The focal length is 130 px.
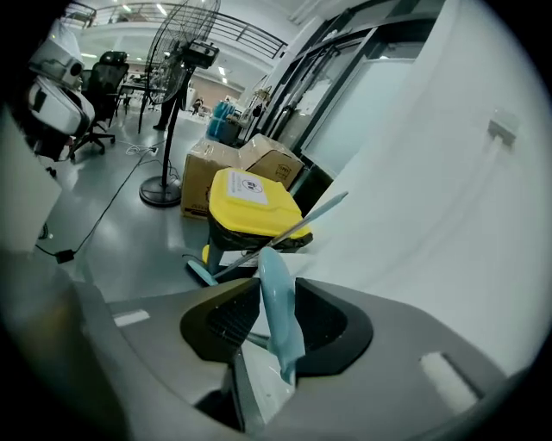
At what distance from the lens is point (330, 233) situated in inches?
17.82

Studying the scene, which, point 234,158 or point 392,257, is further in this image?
point 234,158

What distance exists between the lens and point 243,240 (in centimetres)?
38.4

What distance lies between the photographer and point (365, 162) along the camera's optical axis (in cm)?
36.3

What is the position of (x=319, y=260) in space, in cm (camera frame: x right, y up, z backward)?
(16.7, -17.1, -47.2)

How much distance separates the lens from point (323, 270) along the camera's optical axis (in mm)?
445

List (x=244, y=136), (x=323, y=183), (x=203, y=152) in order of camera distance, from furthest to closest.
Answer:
(x=244, y=136) > (x=323, y=183) > (x=203, y=152)

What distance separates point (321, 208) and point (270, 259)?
26.4 cm

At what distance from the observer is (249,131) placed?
9.377ft

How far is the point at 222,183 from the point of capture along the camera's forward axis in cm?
43.8

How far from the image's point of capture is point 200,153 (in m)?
0.679

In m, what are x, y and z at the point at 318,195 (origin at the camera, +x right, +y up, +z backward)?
(0.421, 0.213, -1.245)

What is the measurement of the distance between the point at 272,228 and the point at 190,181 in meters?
0.649

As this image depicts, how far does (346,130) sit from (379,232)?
0.927m

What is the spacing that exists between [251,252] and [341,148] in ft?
3.163

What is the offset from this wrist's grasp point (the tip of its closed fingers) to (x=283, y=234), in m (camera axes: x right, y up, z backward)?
(0.028, -0.003, -0.288)

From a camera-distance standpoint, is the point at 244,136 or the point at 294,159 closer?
the point at 294,159

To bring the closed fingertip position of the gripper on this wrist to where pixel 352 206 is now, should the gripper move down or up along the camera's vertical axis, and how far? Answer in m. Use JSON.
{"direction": "up", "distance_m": 0.087}

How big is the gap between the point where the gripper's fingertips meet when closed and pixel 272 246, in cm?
32.4

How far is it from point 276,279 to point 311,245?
423 millimetres

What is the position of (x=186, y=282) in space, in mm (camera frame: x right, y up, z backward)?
(-478, -356, -565)

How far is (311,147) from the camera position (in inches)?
45.53

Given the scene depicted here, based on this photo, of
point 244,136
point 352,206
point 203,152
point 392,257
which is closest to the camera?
point 392,257

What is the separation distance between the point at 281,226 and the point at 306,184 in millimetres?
1097

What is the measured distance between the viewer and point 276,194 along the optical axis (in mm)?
564

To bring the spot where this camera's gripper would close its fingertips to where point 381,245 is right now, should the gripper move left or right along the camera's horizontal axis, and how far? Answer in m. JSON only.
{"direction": "right", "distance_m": 0.303}

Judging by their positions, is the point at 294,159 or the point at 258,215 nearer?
the point at 258,215
